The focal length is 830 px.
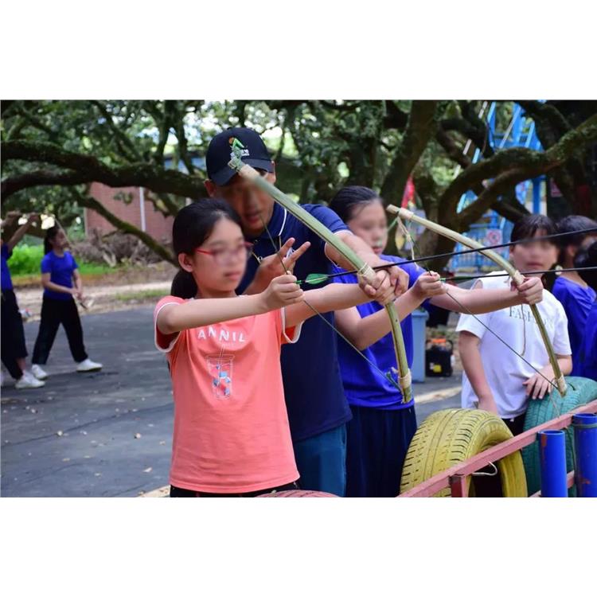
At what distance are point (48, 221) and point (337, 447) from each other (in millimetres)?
7978

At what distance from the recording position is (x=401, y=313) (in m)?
2.41

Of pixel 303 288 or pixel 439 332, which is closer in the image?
pixel 303 288

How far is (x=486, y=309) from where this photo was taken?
271 cm

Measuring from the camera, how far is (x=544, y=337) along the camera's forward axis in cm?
266

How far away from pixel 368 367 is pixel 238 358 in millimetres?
861

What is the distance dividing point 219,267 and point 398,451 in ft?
3.92

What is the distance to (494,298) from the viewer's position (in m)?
2.66

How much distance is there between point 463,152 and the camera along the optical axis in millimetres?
12609

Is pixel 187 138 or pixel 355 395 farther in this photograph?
pixel 187 138

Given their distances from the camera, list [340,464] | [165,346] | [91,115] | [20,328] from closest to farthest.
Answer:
[165,346], [340,464], [20,328], [91,115]

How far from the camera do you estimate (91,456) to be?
18.6 feet

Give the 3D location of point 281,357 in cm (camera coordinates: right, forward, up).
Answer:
(-5, 248, -17)

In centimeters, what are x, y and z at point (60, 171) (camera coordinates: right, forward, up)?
(-255, 892, 136)

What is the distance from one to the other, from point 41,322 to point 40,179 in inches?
59.1

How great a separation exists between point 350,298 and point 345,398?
0.66 meters

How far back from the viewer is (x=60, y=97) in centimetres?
339

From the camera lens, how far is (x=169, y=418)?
6.79m

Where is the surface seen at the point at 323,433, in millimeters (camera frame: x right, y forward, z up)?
(75, 2496, -404)

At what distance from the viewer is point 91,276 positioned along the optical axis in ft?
77.3

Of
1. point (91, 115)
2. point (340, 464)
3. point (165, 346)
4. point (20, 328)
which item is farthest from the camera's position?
point (91, 115)

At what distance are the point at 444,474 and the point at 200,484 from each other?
2.10ft
